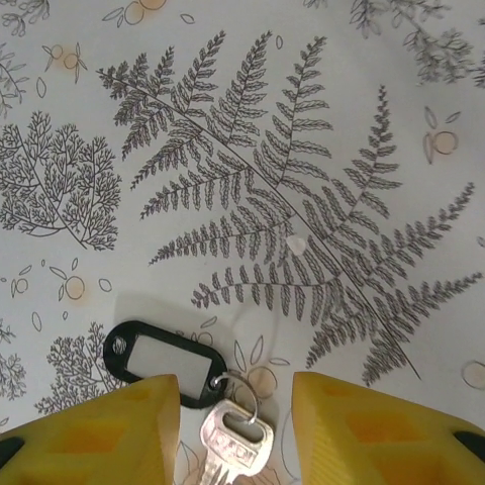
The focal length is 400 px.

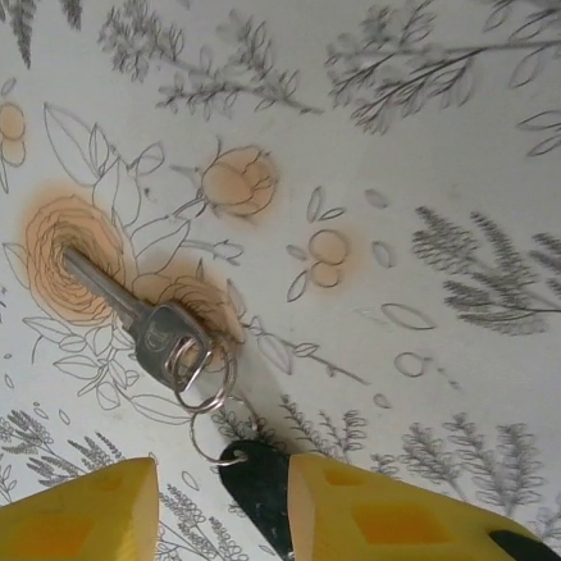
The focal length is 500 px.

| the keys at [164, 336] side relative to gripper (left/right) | Left |
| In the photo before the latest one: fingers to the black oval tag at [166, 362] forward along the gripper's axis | 4 centimetres |
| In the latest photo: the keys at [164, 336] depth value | 14 centimetres |
